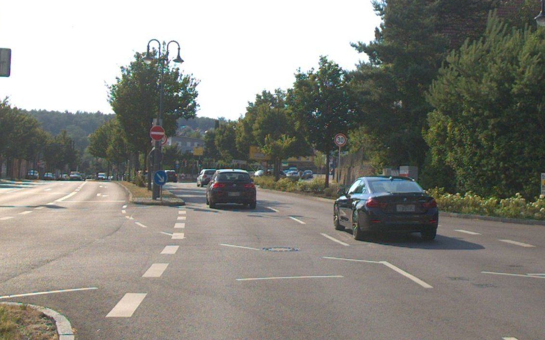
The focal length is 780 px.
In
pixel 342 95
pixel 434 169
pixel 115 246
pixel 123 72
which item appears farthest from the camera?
pixel 123 72

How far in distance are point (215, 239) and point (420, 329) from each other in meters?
9.67

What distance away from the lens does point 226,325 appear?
7623 millimetres

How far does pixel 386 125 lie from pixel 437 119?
6.72 metres

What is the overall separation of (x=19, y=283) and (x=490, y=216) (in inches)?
701

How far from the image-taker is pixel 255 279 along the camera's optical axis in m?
10.7

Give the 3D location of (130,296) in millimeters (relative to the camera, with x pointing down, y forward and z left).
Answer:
(1409, 9115, 1656)

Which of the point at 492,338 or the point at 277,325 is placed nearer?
the point at 492,338

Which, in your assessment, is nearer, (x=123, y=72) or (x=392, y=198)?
(x=392, y=198)

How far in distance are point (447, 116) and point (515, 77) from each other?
5.26 metres

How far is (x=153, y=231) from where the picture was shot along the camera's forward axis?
18312 millimetres

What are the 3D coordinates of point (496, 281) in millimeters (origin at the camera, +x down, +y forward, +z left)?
(1472, 10610, -3091)

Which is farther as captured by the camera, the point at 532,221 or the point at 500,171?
the point at 500,171

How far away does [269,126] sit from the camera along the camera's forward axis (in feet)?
218

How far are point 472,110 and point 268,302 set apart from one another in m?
23.0

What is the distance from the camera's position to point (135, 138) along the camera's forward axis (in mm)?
53462

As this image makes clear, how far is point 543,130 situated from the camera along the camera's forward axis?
27.1m

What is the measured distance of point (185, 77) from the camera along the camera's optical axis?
1775 inches

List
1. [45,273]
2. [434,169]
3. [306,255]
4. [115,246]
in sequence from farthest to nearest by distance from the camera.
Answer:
[434,169], [115,246], [306,255], [45,273]

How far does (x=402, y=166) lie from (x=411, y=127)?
9.52ft

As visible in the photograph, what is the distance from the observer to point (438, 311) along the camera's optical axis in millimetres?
8376

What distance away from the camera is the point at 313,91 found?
41.6 m

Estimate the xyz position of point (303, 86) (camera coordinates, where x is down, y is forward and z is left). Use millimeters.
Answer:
(-4375, 42618, -1684)
